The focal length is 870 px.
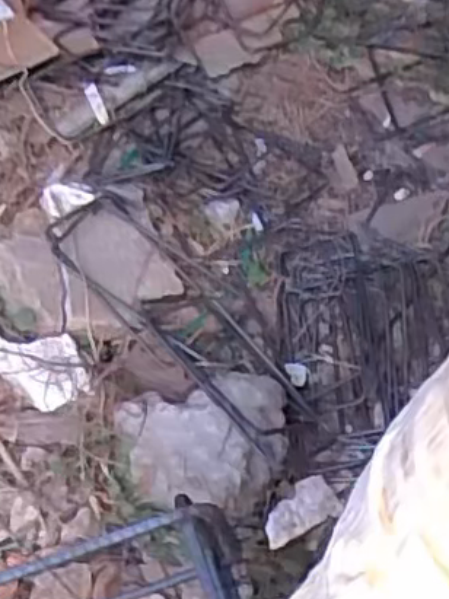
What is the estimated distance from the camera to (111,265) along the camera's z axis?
2.875 ft

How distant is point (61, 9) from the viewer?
3.562 ft

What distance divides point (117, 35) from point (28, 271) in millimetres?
346

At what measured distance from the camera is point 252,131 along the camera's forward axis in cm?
101.2

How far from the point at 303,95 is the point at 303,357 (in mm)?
350

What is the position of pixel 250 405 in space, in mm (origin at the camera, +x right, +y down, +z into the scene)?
(23, 97, 775)

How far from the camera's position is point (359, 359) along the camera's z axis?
86.0 cm

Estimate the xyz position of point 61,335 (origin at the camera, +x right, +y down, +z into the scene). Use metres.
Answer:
(-0.154, 0.036, 0.832)

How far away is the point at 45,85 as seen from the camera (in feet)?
3.376

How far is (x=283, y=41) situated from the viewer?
108.6 cm

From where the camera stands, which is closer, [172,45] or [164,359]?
[164,359]

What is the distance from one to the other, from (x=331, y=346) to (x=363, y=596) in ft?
1.792

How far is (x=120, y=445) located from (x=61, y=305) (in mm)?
155

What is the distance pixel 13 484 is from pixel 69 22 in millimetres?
571

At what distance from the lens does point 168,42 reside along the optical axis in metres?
1.062

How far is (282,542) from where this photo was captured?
74.8 cm

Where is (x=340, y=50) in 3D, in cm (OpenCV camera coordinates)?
(14.1, -30.0, 106.1)

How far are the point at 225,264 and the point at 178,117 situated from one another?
21.5 centimetres

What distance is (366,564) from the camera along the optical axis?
12.90 inches
